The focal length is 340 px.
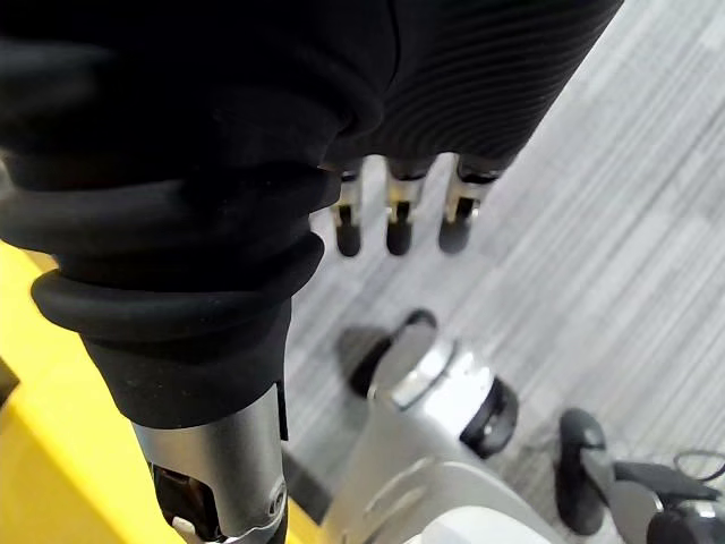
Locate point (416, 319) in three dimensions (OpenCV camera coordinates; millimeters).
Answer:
(111, 58, 606)

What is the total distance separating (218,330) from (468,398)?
21.3cm

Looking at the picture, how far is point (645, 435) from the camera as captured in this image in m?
0.569

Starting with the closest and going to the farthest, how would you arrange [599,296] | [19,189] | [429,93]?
[19,189]
[429,93]
[599,296]

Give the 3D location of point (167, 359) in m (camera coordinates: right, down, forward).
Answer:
(-0.034, 0.014, 0.064)

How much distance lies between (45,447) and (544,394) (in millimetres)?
742

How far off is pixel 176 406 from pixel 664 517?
456 mm

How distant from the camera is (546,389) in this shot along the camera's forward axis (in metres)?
0.585

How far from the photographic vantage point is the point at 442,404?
0.229 m

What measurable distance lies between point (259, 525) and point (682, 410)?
29.94 inches

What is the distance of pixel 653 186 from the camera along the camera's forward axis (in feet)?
1.917

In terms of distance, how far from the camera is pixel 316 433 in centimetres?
60.9

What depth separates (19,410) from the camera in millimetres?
449

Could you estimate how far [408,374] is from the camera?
249 millimetres

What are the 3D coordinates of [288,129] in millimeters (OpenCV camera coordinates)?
(-10, -25, 55)

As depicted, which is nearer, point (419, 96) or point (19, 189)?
point (19, 189)

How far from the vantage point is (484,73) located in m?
0.065

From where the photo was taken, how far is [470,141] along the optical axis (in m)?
0.087

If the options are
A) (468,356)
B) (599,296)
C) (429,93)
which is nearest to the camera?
(429,93)

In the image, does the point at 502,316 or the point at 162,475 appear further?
the point at 502,316

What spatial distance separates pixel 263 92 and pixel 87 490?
585mm

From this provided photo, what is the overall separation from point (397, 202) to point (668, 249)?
2.216ft

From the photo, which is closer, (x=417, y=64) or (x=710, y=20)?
(x=417, y=64)
